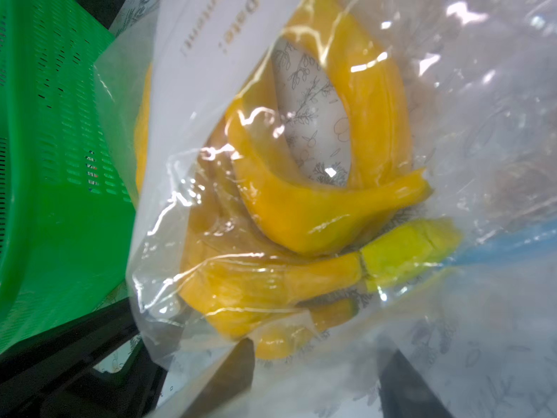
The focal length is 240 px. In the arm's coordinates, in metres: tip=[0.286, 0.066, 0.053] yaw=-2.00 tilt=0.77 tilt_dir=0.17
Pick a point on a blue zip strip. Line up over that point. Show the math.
Blue zip strip: at (556, 224)
Where the gripper would land: (344, 327)
Gap right in the picture ≈ 0.090 m
Gap up in the picture ≈ 0.047 m
Picture right, in the arm's axes = (cos(yaw), sin(yaw)) = (cos(-2.00), sin(-2.00)) = (-0.416, -0.909)
Picture up, in the arm's axes = (-sin(yaw), cos(yaw)) = (0.909, -0.416)
Move = gap right × picture right + gap up × picture up = 0.090 × (-0.416, -0.909) + 0.047 × (0.909, -0.416) = (0.005, -0.101) m
Goal = tip + move = (0.286, 0.066) + (0.005, -0.101) = (0.291, -0.035) m
Length of the move = √(0.005² + (-0.101)²) = 0.101 m
Lined up before the move (within 0.02 m)? 0.101 ≥ 0.02, so no
